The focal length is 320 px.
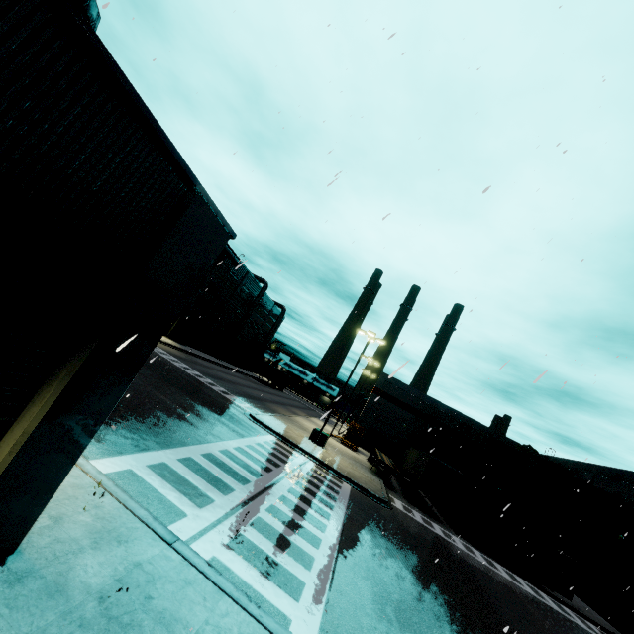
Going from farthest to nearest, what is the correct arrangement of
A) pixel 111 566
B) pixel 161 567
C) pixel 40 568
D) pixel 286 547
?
pixel 286 547 > pixel 161 567 > pixel 111 566 > pixel 40 568

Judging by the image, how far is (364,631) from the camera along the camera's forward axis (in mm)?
6680

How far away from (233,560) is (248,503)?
2.87 meters

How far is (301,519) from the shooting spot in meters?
10.4

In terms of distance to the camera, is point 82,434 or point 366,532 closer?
point 82,434

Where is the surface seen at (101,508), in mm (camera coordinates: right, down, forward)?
(-3701, 3293, 5445)

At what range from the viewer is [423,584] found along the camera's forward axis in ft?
35.5

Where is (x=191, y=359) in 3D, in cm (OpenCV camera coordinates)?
(-1418, 476, 3588)

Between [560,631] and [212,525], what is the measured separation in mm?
18032

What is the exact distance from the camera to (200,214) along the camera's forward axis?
4113mm

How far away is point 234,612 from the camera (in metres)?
4.90

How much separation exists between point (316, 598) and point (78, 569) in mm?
4955

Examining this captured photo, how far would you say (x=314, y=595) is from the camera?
6.90 m

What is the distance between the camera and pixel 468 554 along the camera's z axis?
19109 mm

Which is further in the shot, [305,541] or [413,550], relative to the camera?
[413,550]

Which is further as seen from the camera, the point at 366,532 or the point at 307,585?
the point at 366,532

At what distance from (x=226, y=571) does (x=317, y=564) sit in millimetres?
3165

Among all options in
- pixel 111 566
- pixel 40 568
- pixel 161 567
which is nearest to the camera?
pixel 40 568

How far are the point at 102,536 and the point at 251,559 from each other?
333cm

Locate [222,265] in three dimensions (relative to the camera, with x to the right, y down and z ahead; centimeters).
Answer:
(-1365, -736, 4575)

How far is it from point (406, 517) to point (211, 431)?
13.5 metres

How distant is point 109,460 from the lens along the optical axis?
296 inches

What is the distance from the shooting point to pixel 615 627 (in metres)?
21.9
